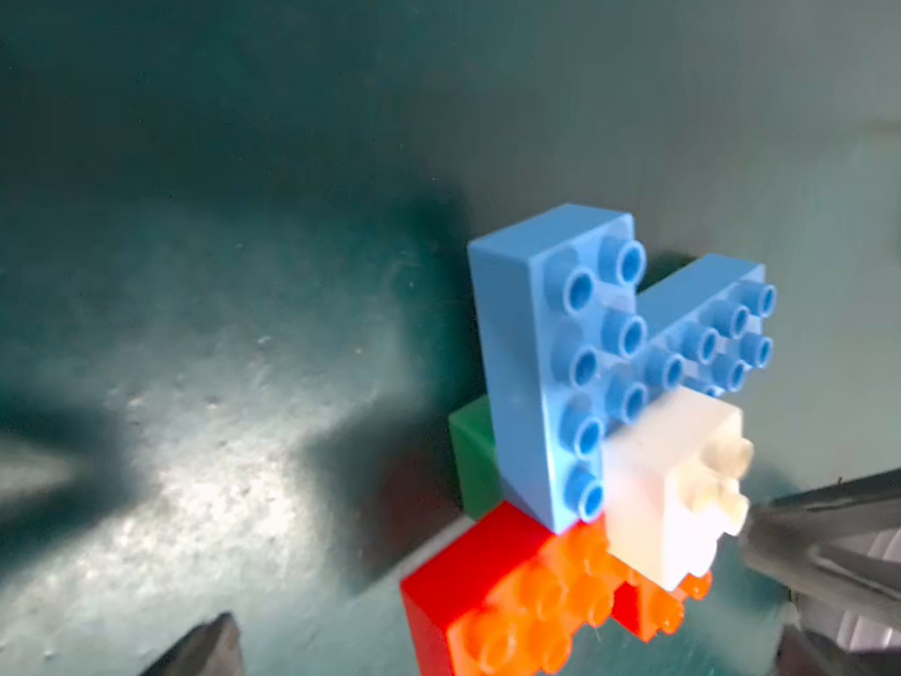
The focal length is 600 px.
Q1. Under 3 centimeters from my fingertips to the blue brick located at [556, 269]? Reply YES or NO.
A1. NO

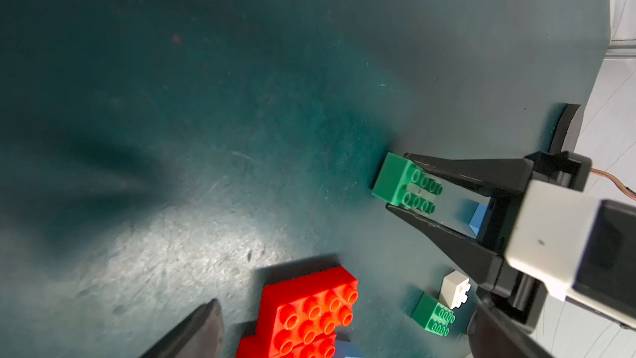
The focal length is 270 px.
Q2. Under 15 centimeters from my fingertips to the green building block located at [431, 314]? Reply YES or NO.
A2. NO

